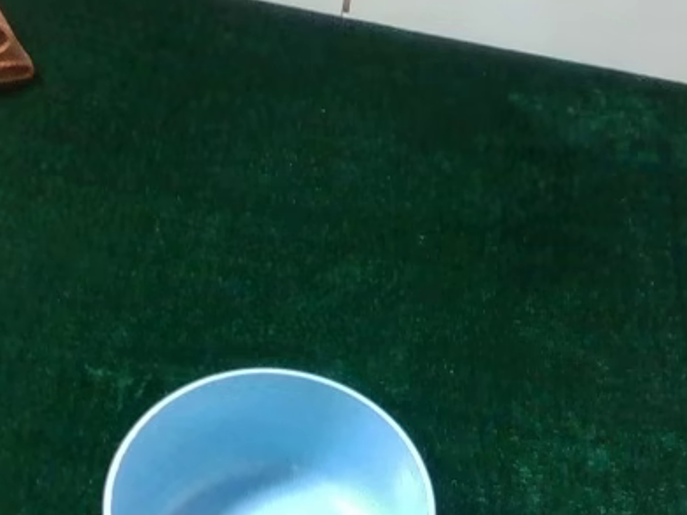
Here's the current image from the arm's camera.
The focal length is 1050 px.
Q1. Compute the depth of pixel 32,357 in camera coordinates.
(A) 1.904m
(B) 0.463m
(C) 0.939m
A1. B

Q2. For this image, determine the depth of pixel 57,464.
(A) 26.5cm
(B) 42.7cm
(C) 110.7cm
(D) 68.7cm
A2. B

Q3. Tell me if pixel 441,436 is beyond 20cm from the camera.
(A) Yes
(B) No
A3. A

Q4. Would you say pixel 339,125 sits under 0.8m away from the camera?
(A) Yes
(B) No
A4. A

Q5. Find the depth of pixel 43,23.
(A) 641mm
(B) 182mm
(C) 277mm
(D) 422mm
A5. A

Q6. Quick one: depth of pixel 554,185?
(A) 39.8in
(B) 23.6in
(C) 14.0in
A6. B

